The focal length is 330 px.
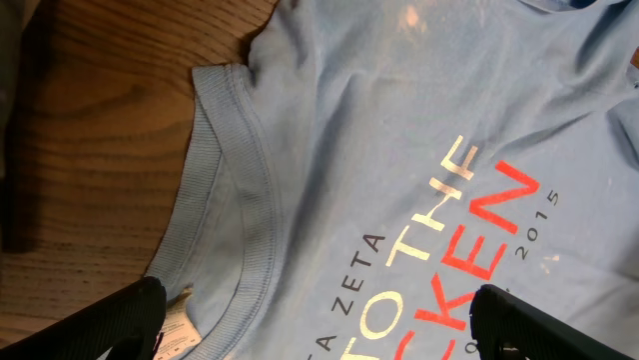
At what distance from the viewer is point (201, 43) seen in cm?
14.6

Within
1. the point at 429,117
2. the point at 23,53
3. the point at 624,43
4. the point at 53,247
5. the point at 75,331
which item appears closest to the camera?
the point at 75,331

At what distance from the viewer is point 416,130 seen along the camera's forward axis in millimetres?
193

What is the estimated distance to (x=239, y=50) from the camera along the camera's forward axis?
0.152m

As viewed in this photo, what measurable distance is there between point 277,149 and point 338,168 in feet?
0.122

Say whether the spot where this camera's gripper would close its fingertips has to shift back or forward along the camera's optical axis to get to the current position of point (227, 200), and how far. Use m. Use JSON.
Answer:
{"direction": "forward", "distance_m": 0.073}

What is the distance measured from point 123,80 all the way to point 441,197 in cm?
18.9

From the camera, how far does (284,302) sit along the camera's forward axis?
19.5 centimetres

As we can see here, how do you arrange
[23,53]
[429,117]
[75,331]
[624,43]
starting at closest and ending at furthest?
[75,331]
[23,53]
[429,117]
[624,43]

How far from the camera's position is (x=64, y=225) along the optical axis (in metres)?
0.147

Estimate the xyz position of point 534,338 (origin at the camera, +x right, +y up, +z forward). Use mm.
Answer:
(46, -34, 69)

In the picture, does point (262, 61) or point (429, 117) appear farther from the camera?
point (429, 117)

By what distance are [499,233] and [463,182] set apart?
0.195ft

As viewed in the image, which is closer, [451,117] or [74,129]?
[74,129]

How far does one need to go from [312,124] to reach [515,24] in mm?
142

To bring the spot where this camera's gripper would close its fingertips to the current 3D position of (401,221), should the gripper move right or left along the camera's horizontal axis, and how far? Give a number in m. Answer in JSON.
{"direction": "right", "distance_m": 0.053}

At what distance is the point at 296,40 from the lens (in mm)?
158

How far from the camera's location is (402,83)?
182mm

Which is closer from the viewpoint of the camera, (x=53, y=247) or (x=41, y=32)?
(x=41, y=32)

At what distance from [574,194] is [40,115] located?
346 mm

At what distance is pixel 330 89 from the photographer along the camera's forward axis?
0.170 meters

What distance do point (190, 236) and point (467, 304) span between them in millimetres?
211

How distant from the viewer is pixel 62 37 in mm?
129

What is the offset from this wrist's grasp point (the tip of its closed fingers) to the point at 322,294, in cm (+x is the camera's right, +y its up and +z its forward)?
(0.2, -3.7, 10.8)

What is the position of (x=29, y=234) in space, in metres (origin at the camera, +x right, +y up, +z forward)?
(-0.131, -0.024, 0.144)

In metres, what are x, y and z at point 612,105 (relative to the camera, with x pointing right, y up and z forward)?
(0.222, 0.057, 0.244)

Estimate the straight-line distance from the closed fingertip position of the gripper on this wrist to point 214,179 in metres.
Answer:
0.093
